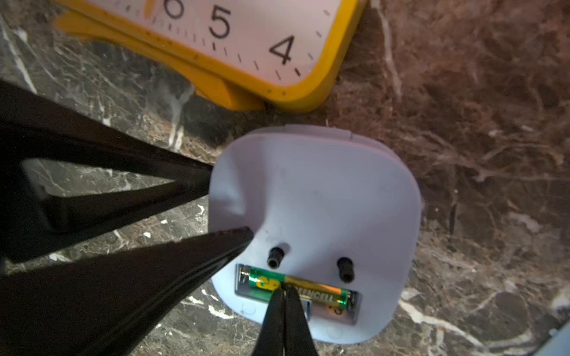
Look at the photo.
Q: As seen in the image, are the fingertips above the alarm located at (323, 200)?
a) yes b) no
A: b
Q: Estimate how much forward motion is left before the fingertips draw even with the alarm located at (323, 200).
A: 0.5 centimetres
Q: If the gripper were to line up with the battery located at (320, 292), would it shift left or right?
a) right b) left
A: a
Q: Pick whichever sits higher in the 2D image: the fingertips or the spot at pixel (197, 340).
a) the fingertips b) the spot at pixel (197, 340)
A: a
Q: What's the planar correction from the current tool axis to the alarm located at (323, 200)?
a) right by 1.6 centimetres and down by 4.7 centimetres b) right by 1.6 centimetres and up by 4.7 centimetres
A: b
